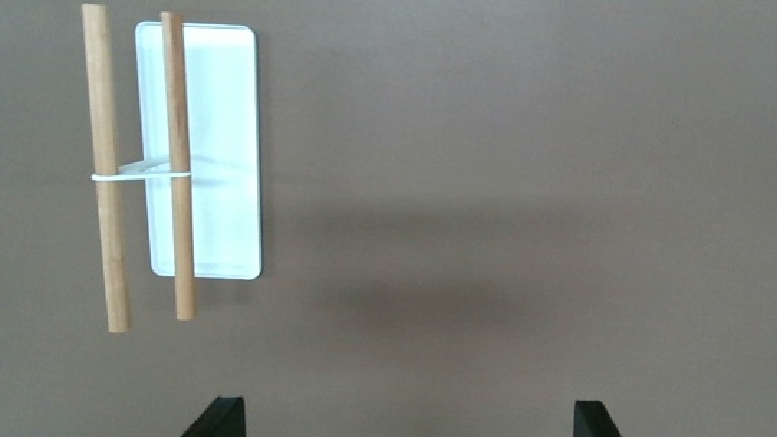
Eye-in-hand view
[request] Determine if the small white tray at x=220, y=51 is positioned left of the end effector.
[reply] yes
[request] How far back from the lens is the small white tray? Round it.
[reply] 50 centimetres
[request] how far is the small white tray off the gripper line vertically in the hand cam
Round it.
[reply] 17 centimetres up
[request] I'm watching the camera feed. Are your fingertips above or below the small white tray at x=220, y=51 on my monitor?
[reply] below
